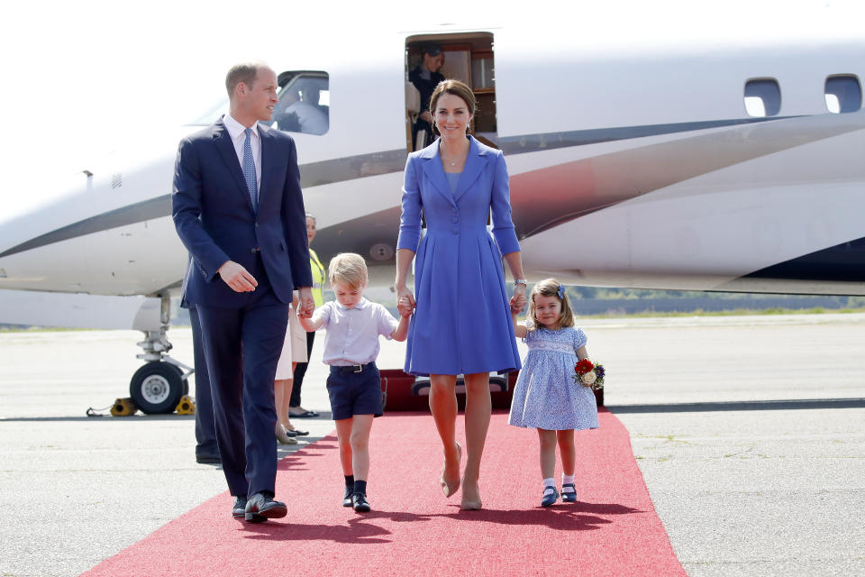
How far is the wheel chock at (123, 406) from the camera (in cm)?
1976.6
